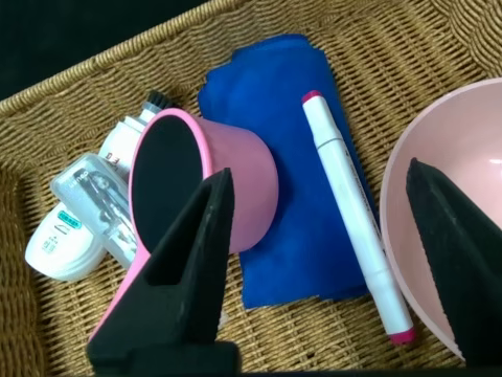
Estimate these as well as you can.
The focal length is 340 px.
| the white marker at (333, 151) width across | 1.7 cm |
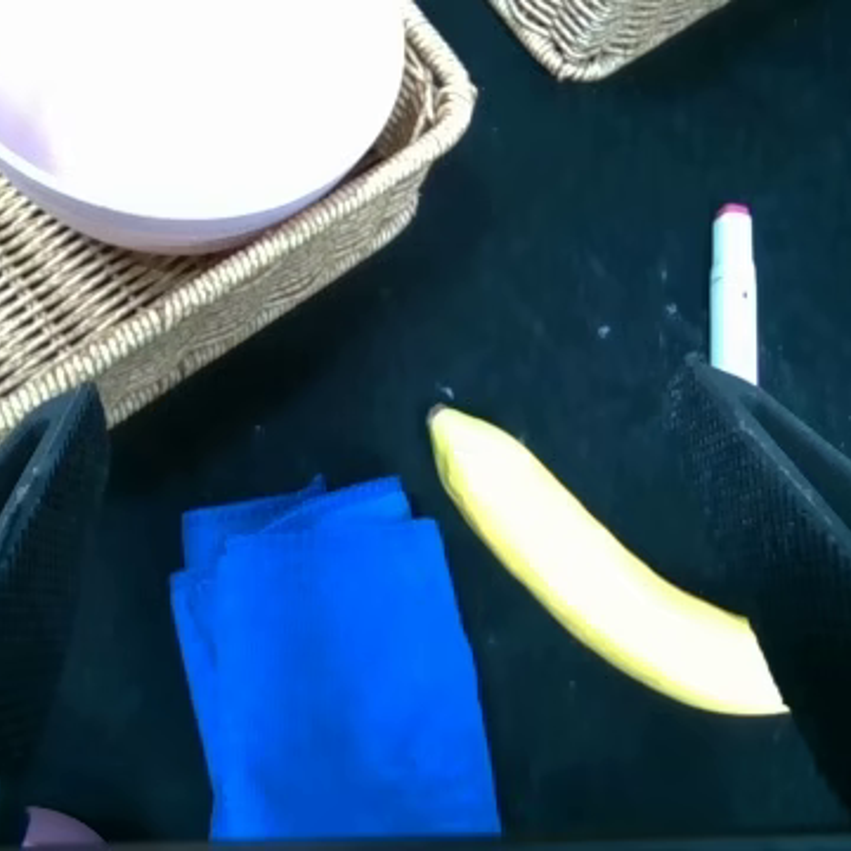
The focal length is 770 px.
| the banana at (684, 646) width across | 3.5 cm |
